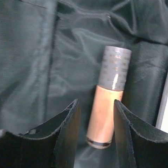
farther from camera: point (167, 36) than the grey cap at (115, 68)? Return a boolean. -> false
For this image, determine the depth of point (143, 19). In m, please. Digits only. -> 0.142
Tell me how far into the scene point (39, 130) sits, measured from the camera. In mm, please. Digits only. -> 79
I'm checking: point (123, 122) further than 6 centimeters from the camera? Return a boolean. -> true
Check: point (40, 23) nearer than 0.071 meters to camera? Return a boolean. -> false
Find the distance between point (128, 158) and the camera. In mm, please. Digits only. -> 75
